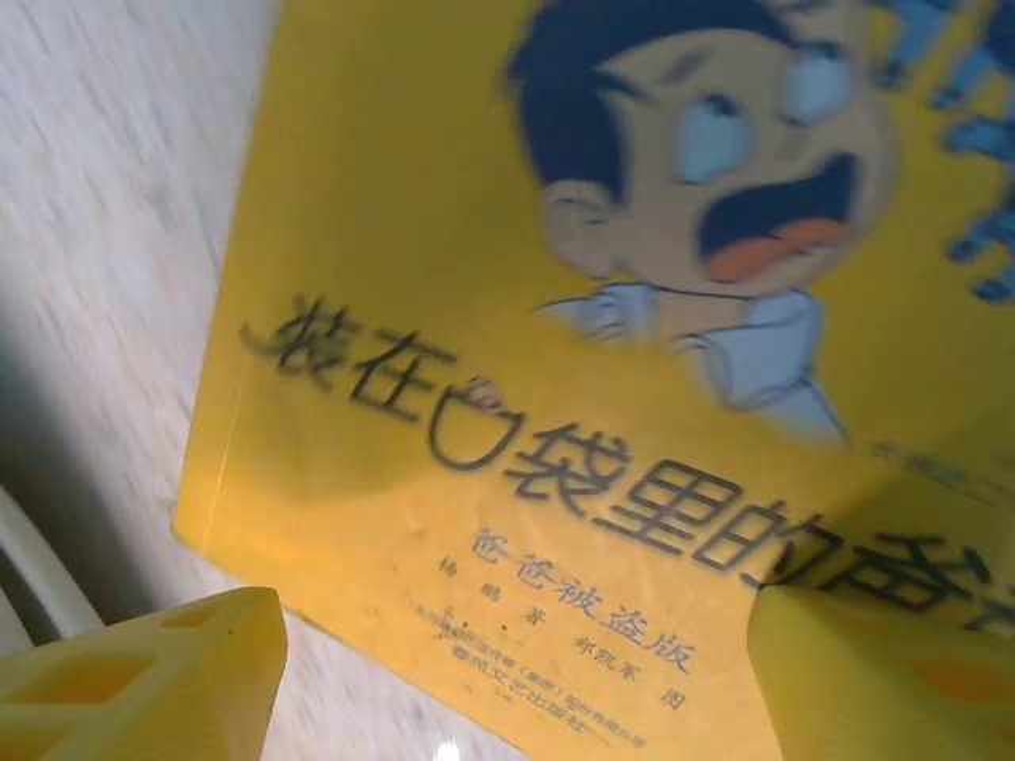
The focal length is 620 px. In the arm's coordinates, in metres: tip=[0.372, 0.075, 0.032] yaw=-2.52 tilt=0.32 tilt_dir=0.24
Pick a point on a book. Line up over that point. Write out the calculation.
Book: pixel (524, 317)
Where the gripper would land: (533, 583)
Gap right in the picture ≈ 0.000 m
Gap up in the picture ≈ 0.044 m
Picture right, in the arm's axes = (cos(yaw), sin(yaw)) = (cos(-2.52), sin(-2.52)) = (-0.813, -0.582)
Picture up, in the arm's axes = (-sin(yaw), cos(yaw)) = (0.582, -0.813)
Move = gap right * picture right + gap up * picture up = 0.000 * (-0.813, -0.582) + 0.044 * (0.582, -0.813) = (0.026, -0.036) m
New position = tip + move = (0.372, 0.075) + (0.026, -0.036) = (0.398, 0.039) m
Distance to move = sqrt(0.026^2 + (-0.036)^2) = 0.044 m
Already lined up (within 0.02 m)? 0.044 >= 0.02, so no
